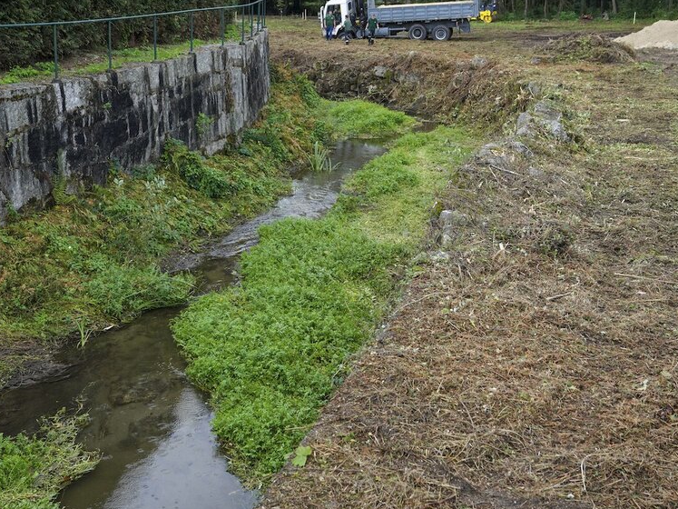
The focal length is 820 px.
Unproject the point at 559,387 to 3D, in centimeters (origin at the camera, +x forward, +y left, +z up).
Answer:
(662, -175, -106)

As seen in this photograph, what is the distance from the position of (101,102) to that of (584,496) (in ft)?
31.0

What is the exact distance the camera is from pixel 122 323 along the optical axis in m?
10.0

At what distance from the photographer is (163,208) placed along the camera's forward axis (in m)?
12.8

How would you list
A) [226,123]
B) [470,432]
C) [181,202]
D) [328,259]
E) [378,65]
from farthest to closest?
[378,65] → [226,123] → [181,202] → [328,259] → [470,432]

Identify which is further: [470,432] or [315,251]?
[315,251]

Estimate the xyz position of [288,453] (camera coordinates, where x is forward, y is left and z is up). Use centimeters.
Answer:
(700, 43, -167)

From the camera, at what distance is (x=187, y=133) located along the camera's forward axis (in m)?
15.1

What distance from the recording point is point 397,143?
66.9 feet

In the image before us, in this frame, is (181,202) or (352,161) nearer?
(181,202)

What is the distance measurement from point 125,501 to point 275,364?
216 centimetres

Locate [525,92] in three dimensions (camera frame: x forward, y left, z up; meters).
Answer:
(19.78, -4.49, 3.89)

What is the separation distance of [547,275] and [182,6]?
11.9 m

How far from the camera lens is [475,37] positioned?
36.3 m

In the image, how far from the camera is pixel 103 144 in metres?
12.4

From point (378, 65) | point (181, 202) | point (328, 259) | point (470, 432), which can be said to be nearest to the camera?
point (470, 432)

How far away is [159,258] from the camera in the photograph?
11.7 meters

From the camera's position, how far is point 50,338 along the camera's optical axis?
933 cm

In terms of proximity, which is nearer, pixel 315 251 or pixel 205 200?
pixel 315 251

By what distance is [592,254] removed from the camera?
9437mm

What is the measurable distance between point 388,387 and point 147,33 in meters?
11.7

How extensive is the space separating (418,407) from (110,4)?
35.9ft

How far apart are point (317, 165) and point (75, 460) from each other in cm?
1165
